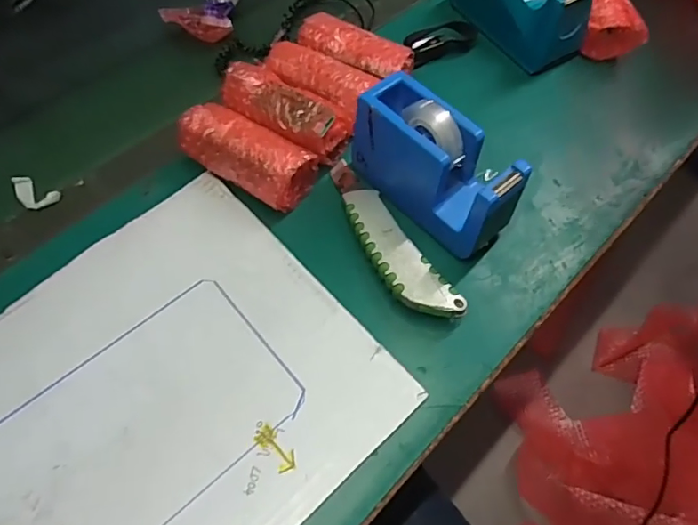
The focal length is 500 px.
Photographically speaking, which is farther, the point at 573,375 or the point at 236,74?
the point at 573,375

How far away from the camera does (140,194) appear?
40.2 centimetres

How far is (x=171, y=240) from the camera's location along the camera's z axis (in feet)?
1.245

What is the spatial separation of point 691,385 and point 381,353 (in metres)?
1.019

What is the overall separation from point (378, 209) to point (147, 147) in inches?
8.86

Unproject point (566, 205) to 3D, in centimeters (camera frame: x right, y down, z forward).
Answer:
(17.8, -4.6, 41.0)

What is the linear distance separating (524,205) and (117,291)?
12.73 inches

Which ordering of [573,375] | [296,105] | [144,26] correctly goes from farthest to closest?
[573,375] → [144,26] → [296,105]

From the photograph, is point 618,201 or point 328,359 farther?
point 618,201

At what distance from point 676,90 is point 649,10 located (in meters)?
0.133

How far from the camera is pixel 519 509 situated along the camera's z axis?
0.955 metres

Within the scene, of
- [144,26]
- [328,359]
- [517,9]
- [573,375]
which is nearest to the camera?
[328,359]

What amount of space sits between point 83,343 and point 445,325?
255 mm

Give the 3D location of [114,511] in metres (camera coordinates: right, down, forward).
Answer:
(-0.138, 0.146, 0.299)

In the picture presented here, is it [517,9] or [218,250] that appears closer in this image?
[218,250]

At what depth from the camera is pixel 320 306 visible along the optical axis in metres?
0.360

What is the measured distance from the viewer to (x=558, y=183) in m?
0.422

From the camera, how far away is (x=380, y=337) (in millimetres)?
352

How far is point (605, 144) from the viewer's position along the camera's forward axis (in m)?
0.452

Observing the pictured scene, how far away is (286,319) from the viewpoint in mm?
355

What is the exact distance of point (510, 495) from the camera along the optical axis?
0.963 meters

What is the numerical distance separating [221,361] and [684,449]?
0.807 m

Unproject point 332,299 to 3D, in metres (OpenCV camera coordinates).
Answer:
(-0.012, 0.026, 0.362)
